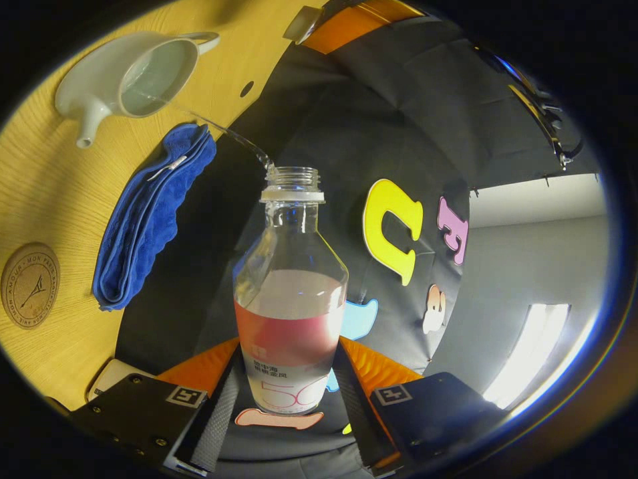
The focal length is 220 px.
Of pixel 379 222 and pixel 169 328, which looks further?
pixel 379 222

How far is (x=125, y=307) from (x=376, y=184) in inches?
30.15

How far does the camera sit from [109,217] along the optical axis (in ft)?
0.53

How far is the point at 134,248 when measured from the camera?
19.4 centimetres

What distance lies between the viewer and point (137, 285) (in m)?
0.25

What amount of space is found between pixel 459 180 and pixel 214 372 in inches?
42.66

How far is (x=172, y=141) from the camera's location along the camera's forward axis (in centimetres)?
22.1

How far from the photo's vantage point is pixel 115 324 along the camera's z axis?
255mm

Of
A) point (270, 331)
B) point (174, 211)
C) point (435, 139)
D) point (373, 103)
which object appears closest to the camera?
point (270, 331)

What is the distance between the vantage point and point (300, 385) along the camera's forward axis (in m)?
0.09

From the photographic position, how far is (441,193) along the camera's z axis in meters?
0.76

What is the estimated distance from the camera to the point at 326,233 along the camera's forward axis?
1.881 feet

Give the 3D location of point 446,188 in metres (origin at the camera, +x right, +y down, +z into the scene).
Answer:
(0.545, -0.239, 0.768)

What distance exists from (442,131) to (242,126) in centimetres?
76.4

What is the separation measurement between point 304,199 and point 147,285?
44.0cm

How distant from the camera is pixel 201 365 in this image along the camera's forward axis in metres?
0.08

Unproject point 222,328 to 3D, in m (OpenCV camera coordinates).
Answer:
(-0.204, 0.221, 0.398)

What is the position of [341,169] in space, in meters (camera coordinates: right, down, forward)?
(0.069, -0.228, 0.591)

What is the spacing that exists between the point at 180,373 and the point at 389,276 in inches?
27.05

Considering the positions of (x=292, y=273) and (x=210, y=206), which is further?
(x=210, y=206)

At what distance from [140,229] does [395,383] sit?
30.3 cm

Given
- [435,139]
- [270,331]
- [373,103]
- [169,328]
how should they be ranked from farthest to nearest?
[435,139]
[373,103]
[169,328]
[270,331]

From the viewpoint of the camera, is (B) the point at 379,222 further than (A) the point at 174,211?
Yes
